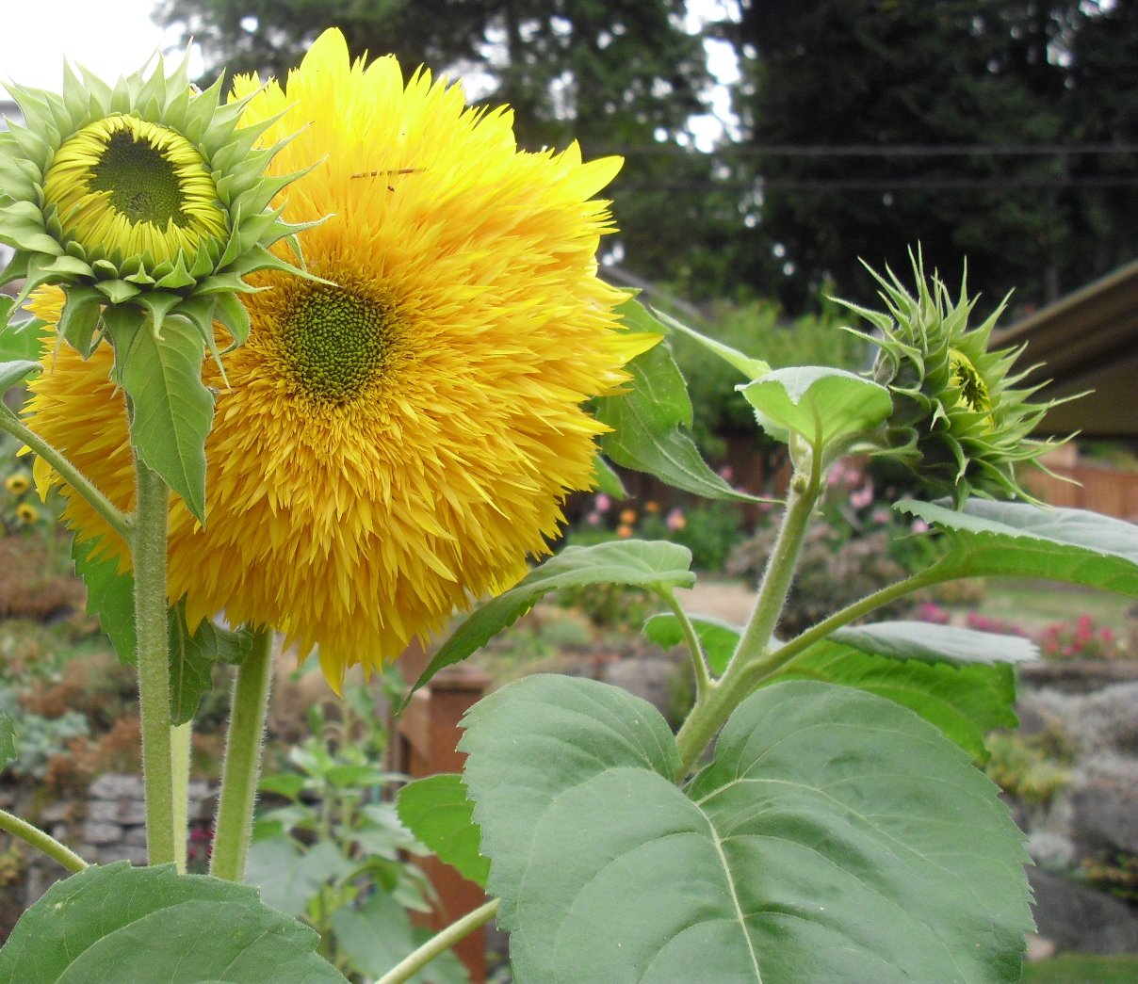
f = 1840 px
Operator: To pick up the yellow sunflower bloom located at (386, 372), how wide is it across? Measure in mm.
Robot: 152 millimeters
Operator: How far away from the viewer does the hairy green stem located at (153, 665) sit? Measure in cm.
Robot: Close to 46 centimeters.
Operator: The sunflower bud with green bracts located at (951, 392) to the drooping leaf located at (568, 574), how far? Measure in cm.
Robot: About 13 centimeters, straight-line.
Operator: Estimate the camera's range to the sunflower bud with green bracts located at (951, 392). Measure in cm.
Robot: The sunflower bud with green bracts located at (951, 392) sits about 55 centimeters away.
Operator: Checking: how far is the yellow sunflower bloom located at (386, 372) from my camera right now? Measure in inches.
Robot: The yellow sunflower bloom located at (386, 372) sits about 19 inches away.
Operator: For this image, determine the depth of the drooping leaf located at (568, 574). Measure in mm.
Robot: The drooping leaf located at (568, 574) sits about 524 millimeters away.
